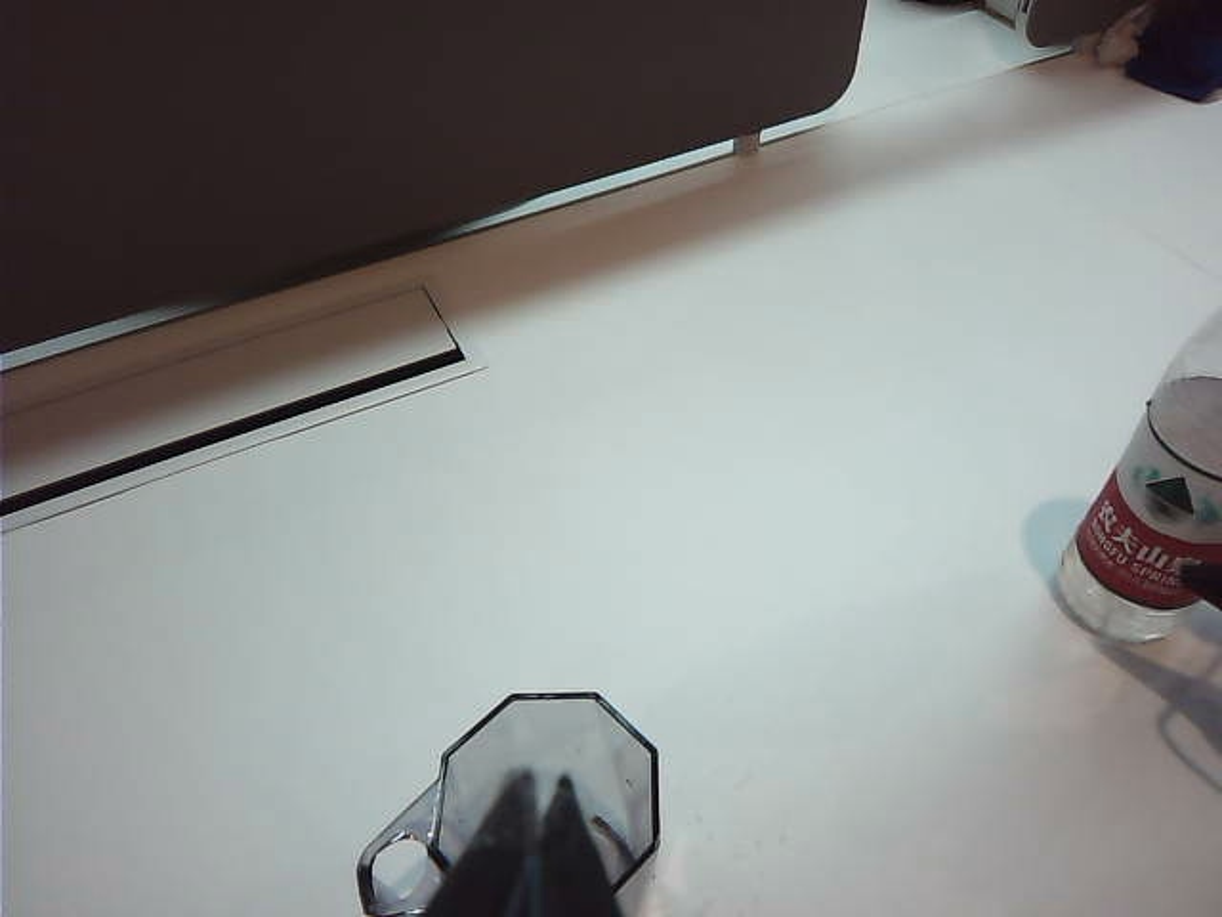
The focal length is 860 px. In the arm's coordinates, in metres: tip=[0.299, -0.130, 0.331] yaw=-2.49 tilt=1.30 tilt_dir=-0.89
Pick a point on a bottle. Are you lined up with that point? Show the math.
Bottle: pixel (1152, 526)
Going straight down, the gripper lands: below the picture
Offset right in the picture ~ 0.224 m
Offset up in the picture ~ 0.220 m
Picture right, in the arm's axes = (cos(yaw), sin(yaw)) = (cos(-2.49), sin(-2.49)) = (-0.795, -0.606)
Picture up, in the arm's axes = (-sin(yaw), cos(yaw)) = (0.606, -0.795)
Move = offset right * picture right + offset up * picture up = 0.224 * (-0.795, -0.606) + 0.220 * (0.606, -0.795) = (-0.045, -0.311) m
New position = tip + move = (0.299, -0.130) + (-0.045, -0.311) = (0.254, -0.441) m
Length of the move = sqrt((-0.045)**2 + (-0.311)**2) = 0.314 m
Lined up (within 0.02 m)? 0.314 >= 0.02, so no
